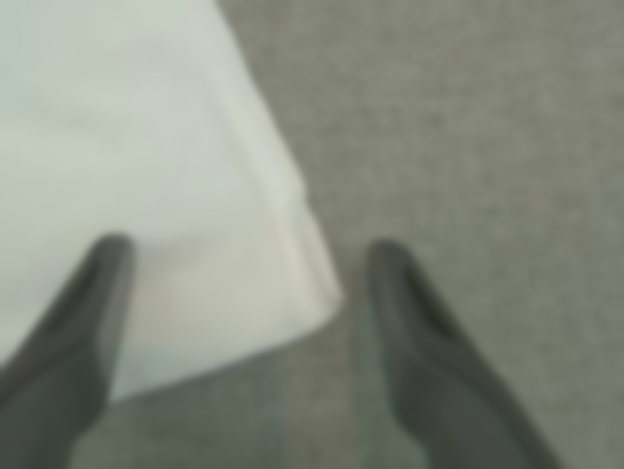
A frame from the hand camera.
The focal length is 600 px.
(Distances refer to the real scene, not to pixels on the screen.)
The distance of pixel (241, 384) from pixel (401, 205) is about 5 cm.
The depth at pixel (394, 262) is 10 cm.
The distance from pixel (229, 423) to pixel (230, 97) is 6 cm.
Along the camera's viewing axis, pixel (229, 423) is 10 cm out.
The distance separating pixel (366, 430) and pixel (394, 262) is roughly 3 cm.
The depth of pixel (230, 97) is 12 cm.
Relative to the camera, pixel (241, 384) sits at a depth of 11 cm.
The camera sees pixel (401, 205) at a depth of 12 cm.
